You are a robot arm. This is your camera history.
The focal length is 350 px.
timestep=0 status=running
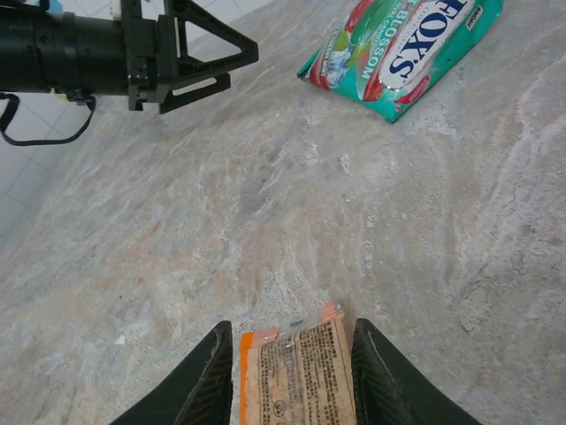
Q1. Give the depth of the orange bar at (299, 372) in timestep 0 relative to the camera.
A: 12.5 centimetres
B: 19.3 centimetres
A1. B

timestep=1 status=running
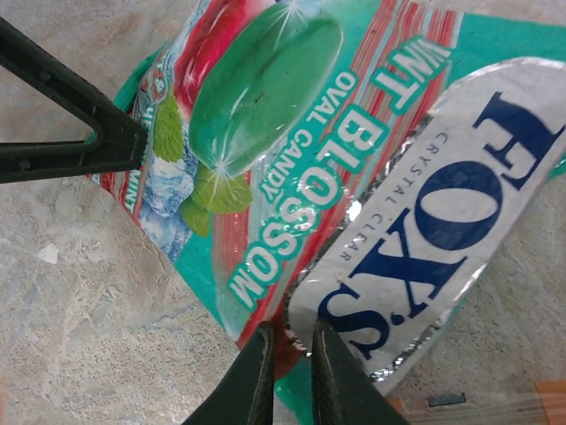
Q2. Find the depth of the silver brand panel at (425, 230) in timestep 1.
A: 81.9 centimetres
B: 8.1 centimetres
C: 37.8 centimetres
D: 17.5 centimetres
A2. B

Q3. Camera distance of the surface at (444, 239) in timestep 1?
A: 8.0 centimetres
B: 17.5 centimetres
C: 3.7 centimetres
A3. A

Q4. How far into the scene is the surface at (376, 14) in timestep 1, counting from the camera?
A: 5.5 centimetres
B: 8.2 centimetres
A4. B

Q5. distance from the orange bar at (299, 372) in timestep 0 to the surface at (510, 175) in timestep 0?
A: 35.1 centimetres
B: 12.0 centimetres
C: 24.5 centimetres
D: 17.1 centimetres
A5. D

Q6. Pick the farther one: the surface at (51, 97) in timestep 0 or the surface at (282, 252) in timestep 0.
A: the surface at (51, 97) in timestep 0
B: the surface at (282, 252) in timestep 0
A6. A

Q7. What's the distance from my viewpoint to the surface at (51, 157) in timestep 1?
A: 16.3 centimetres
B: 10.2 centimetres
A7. B

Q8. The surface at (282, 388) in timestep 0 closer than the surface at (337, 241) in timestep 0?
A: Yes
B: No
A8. A

